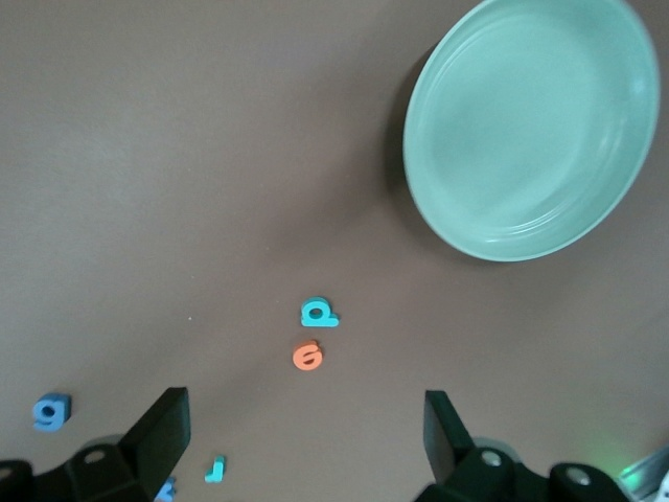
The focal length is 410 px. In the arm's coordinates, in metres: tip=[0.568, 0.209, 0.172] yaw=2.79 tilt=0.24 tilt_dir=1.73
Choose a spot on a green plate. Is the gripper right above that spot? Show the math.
Green plate: pixel (535, 104)
Where the gripper would land: (295, 257)
Gap right in the picture ≈ 0.189 m
Gap up in the picture ≈ 0.117 m
Picture right, in the arm's axes = (cos(yaw), sin(yaw)) = (cos(2.79), sin(2.79)) = (-0.939, 0.344)
Picture up, in the arm's axes = (-sin(yaw), cos(yaw)) = (-0.344, -0.939)
Move = gap right × picture right + gap up × picture up = 0.189 × (-0.939, 0.344) + 0.117 × (-0.344, -0.939) = (-0.218, -0.045) m
New position = tip + move = (0.568, 0.209) + (-0.218, -0.045) = (0.350, 0.164) m
Distance to move = √((-0.218)² + (-0.045)²) = 0.223 m
Lined up (within 0.02 m)? 0.223 ≥ 0.02, so no
